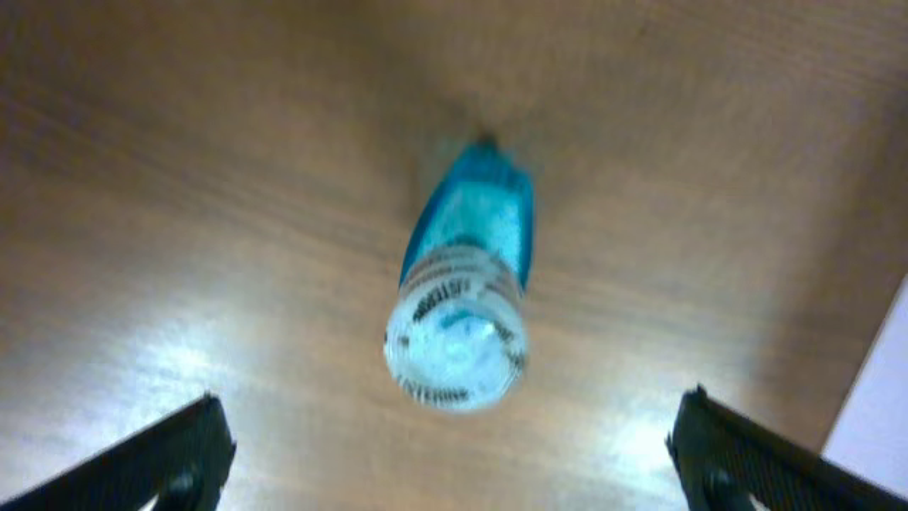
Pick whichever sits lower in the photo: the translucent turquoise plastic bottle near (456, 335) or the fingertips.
the fingertips
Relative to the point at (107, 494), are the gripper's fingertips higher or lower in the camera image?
higher
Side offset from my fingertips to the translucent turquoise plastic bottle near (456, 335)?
1 millimetre to the right
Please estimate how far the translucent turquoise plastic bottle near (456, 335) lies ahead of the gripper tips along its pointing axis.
8 millimetres
